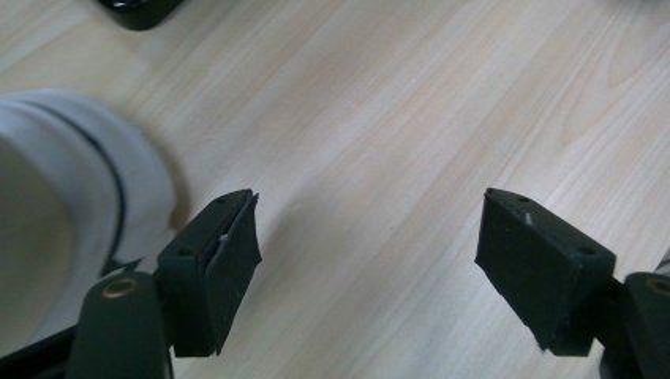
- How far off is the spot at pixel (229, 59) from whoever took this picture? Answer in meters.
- Approx. 0.143 m
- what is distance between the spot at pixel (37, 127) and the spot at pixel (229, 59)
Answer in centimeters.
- Approx. 7.4 cm
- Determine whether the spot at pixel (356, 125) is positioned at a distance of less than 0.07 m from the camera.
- No
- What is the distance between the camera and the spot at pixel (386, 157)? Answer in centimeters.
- Approx. 14.9 cm
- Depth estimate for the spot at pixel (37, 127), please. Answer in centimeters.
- Approx. 9.2 cm
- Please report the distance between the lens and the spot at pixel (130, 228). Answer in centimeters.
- Approx. 10.6 cm
